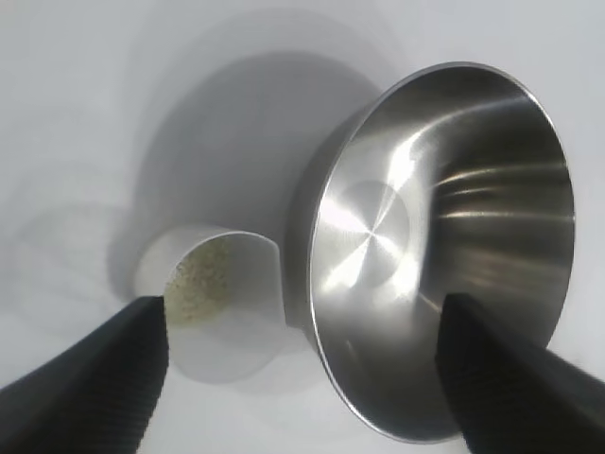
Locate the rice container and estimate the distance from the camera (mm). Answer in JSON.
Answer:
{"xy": [444, 246], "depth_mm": 373}

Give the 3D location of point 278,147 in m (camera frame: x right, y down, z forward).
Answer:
(-0.020, -0.045, 0.329)

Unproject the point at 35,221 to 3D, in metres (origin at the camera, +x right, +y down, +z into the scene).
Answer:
(-0.143, 0.004, 0.258)

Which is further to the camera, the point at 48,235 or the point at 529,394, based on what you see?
the point at 48,235

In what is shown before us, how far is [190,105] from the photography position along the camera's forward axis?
29.6 centimetres

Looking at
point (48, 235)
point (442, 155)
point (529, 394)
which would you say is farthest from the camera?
point (442, 155)

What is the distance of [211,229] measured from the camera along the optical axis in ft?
0.944

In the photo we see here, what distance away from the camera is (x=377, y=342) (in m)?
0.353

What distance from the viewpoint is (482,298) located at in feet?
1.154

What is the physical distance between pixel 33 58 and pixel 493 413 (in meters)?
0.264

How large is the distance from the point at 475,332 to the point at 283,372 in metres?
0.265

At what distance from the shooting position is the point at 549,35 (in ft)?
1.474

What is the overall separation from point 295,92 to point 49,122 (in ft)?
0.498

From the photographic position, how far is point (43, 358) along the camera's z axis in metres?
0.266

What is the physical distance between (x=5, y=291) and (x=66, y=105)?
10.2 centimetres

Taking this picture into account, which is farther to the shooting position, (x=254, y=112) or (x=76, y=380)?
(x=254, y=112)

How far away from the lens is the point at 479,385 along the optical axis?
0.100 m

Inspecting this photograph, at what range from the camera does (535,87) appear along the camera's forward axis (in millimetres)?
444
